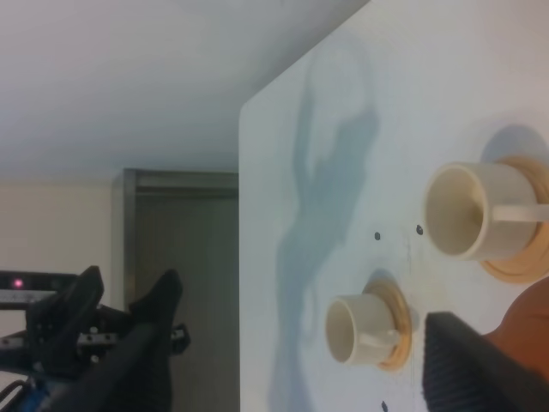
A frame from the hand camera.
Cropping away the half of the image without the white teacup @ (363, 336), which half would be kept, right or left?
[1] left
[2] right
2
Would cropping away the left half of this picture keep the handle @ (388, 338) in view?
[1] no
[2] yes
2
